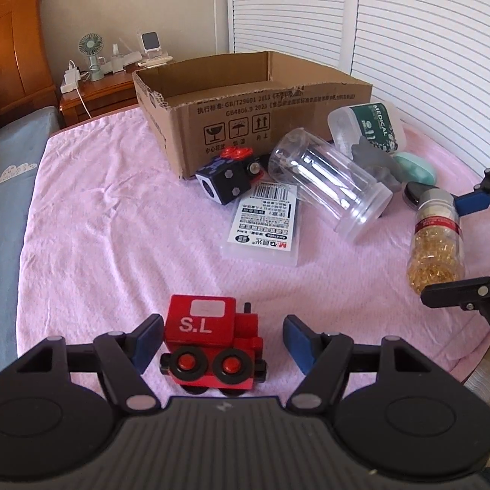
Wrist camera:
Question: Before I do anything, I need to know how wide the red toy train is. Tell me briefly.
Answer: Maybe 48 mm.

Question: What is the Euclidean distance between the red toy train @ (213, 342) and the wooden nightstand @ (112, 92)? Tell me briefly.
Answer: roughly 935 mm

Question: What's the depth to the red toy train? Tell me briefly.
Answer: The depth is 129 mm.

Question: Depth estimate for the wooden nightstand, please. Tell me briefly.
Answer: Approximately 772 mm.

